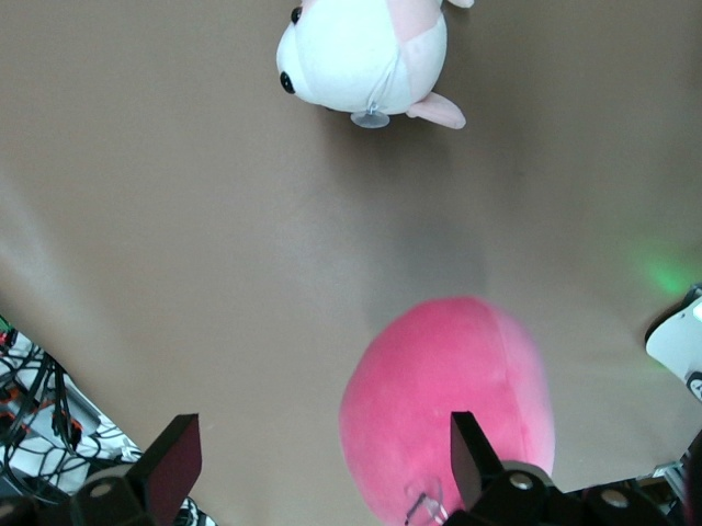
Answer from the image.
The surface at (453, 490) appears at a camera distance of 10.4 inches.
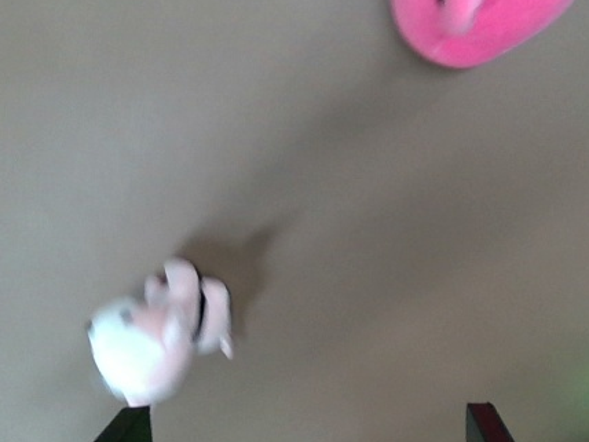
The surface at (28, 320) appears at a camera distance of 31.9 inches.
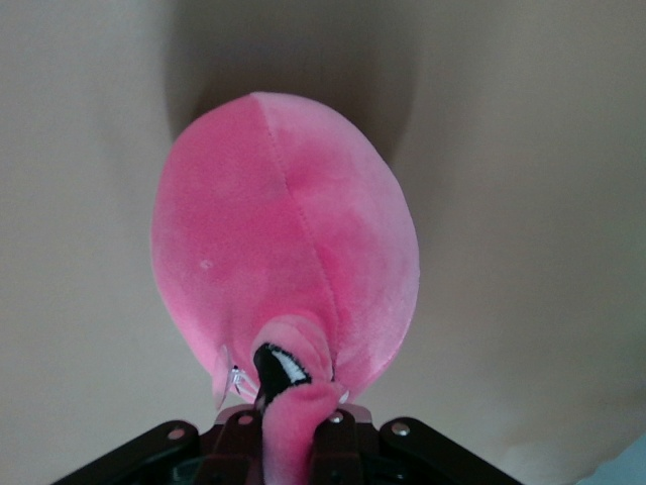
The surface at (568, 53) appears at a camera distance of 10.3 inches.
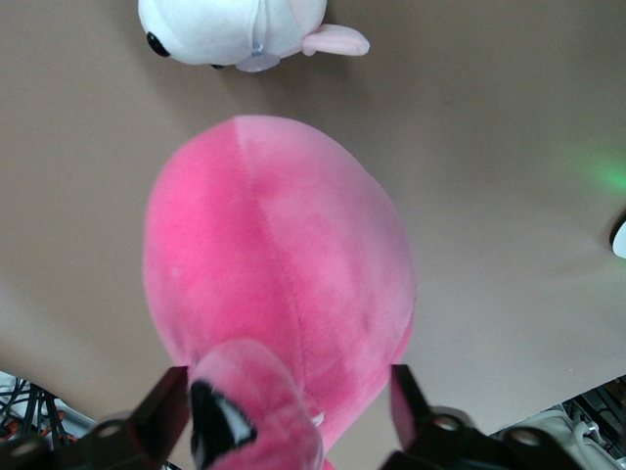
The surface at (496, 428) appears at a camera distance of 39.6 inches.
